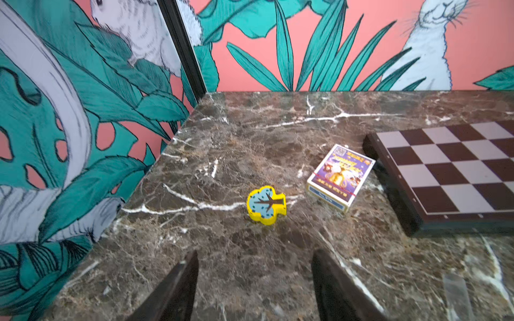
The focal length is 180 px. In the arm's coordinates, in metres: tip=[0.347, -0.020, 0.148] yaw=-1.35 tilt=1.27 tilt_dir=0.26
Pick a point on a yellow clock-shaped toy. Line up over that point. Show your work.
Yellow clock-shaped toy: pixel (265, 205)
Where the gripper would land: (269, 305)
Offset right in the image ≈ 0.003 m
Offset up in the image ≈ 0.100 m
Image right, in the arm's axes = (cos(yaw), sin(yaw)) = (cos(-1.35), sin(-1.35)) = (0.219, -0.976)
Image up, in the arm's axes = (-sin(yaw), cos(yaw)) = (0.976, 0.219)
Move = offset right × image right + offset up × image up = 0.003 × (0.219, -0.976) + 0.100 × (0.976, 0.219) = (0.098, 0.019) m
New position = tip + move = (0.347, -0.020) + (0.098, 0.019) = (0.445, -0.001) m
Length of the move = √(0.098² + 0.019²) = 0.100 m
Lined up before the move (within 0.02 m)? 0.100 ≥ 0.02, so no
